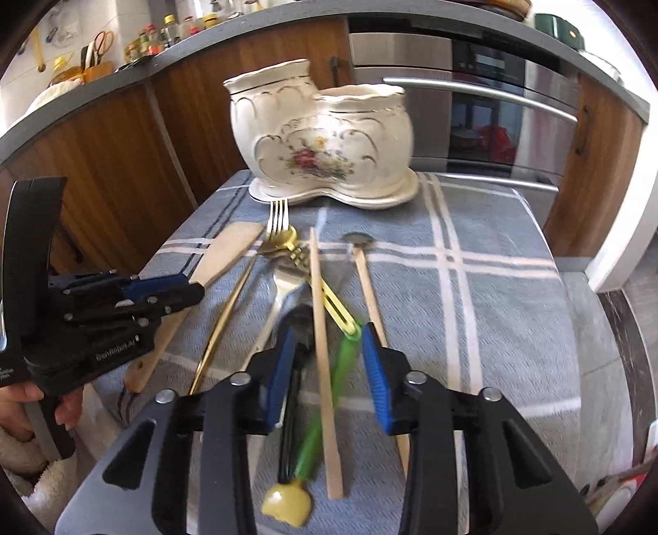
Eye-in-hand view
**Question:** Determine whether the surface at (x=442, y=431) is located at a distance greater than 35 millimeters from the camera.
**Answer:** Yes

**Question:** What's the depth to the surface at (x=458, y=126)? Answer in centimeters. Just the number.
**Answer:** 43.2

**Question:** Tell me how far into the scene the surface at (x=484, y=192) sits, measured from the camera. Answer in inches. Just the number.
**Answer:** 9.8

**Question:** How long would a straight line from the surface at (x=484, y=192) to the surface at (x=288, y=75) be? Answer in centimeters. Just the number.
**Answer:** 24.7

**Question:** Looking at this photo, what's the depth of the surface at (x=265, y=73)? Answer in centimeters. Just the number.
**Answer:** 15.6

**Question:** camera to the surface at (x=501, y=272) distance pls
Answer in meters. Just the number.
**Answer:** 0.174

